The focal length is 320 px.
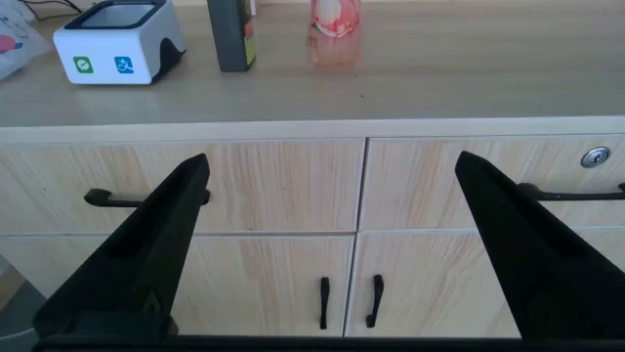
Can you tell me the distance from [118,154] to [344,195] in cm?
23.3

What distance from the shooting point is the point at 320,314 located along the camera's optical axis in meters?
0.519

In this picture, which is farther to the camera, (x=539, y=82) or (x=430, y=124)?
(x=539, y=82)

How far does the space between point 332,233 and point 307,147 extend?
142mm

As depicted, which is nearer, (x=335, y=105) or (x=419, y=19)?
(x=335, y=105)

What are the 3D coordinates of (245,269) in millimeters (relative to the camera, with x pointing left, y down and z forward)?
(93, 132, 451)

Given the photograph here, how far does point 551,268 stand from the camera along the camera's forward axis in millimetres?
74

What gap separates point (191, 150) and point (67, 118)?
0.392 ft

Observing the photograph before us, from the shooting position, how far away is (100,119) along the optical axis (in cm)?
29.9

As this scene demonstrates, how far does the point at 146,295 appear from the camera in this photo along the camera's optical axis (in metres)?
0.074

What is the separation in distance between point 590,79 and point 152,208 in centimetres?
47.6

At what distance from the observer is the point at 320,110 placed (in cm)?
30.9

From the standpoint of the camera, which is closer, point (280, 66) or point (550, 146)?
point (550, 146)

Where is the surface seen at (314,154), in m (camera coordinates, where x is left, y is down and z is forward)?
(-0.003, -0.021, 0.317)

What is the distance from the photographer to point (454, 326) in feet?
1.968

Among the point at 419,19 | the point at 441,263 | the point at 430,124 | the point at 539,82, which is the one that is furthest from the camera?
the point at 419,19

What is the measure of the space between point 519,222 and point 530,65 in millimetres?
422

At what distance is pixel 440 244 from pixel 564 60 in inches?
11.56

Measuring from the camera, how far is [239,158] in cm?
31.6

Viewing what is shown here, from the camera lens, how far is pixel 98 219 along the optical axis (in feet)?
1.232

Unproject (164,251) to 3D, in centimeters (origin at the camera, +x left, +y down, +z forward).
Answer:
(3.9, 2.0, 8.4)

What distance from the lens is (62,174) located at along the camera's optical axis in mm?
329

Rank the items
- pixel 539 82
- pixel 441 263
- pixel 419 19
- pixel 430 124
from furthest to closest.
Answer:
pixel 419 19
pixel 441 263
pixel 539 82
pixel 430 124
